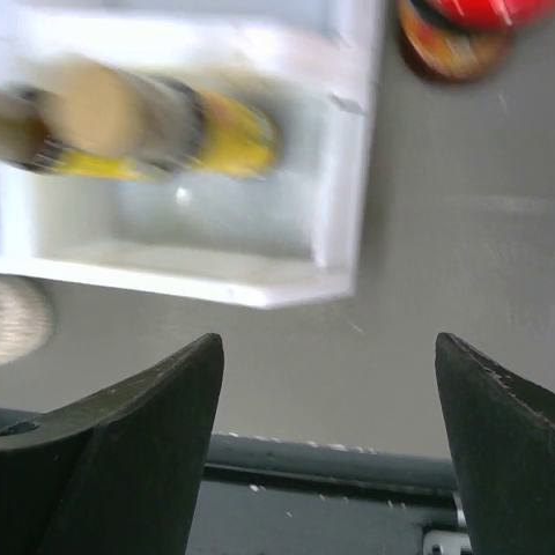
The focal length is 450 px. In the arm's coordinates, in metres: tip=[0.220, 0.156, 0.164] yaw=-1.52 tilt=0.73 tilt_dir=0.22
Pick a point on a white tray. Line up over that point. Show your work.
White tray: at (272, 242)
Where the gripper would land: (365, 275)
Offset right in the picture ≈ -0.062 m
Offset up in the picture ≈ 0.021 m
Picture right, in the arm's axes = (cos(yaw), sin(yaw)) = (cos(-1.52), sin(-1.52)) = (0.051, -0.999)
Picture up, in the arm's axes = (-sin(yaw), cos(yaw)) = (0.999, 0.051)
Move = offset right × picture right + offset up × picture up = -0.062 × (0.051, -0.999) + 0.021 × (0.999, 0.051) = (0.018, 0.063) m
Goal = tip + move = (0.220, 0.156) + (0.018, 0.063) = (0.238, 0.219) m
Distance to move = √(0.018² + 0.063²) = 0.066 m
Lined up before moving (within 0.02 m)? 0.066 ≥ 0.02, so no
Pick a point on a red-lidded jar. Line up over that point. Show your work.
Red-lidded jar: at (444, 52)
Where the gripper would land: (365, 275)
Offset right in the picture ≈ 0.040 m
Offset up in the picture ≈ 0.113 m
Picture right, in the arm's axes = (cos(yaw), sin(yaw)) = (cos(-1.52), sin(-1.52)) = (0.051, -0.999)
Picture up, in the arm's axes = (-sin(yaw), cos(yaw)) = (0.999, 0.051)
Move = offset right × picture right + offset up × picture up = 0.040 × (0.051, -0.999) + 0.113 × (0.999, 0.051) = (0.115, -0.034) m
Goal = tip + move = (0.220, 0.156) + (0.115, -0.034) = (0.335, 0.122) m
Distance to move = √(0.115² + (-0.034)²) = 0.120 m
Lined up before moving (within 0.02 m)? 0.120 ≥ 0.02, so no
